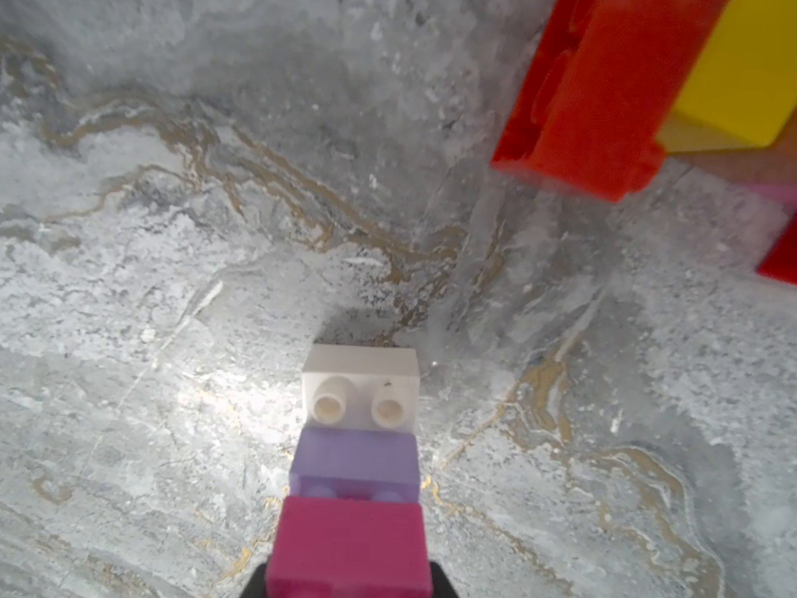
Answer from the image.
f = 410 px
> With the gripper heading straight on, would it pass within 8.4 mm of the lilac brick @ <347, 464>? Answer yes or no.
no
> If the goal is to widen the gap to the pink lego brick @ <347, 566>, should the gripper travel up or down in the image?
down
